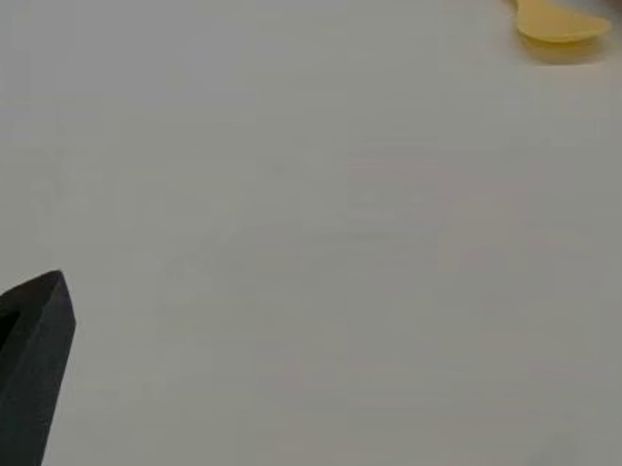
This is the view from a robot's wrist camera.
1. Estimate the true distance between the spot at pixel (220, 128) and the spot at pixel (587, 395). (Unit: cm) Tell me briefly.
My estimate is 21 cm.
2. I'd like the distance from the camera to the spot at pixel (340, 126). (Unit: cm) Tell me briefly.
Estimated at 39 cm.
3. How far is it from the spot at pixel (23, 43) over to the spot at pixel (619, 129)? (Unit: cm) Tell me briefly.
Best guess: 30 cm.
